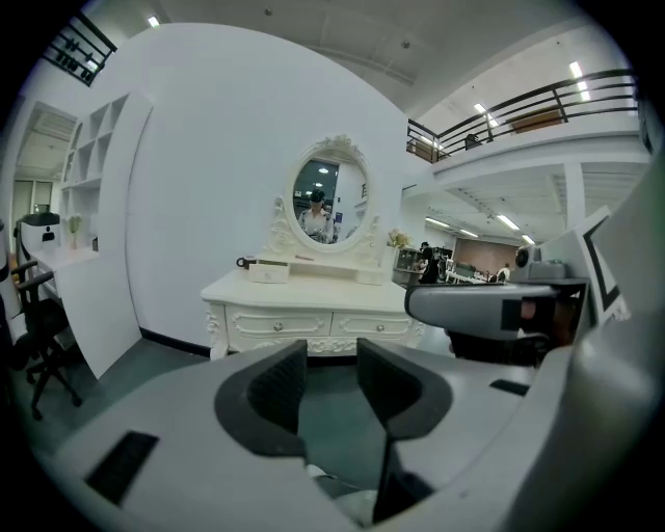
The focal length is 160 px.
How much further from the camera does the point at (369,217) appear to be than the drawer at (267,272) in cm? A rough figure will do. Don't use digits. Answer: Twenty-nine centimetres.
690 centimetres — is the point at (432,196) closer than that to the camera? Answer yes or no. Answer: Yes.
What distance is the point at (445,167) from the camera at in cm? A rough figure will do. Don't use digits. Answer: Two hundred thirty-five centimetres.
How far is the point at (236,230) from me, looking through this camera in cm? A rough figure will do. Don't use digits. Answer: Eighty-two centimetres.
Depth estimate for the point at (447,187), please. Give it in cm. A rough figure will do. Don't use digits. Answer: Two hundred sixty centimetres.
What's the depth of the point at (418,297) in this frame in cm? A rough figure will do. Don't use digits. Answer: Ten centimetres.
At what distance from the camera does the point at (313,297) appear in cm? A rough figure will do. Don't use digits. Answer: Sixty-one centimetres.
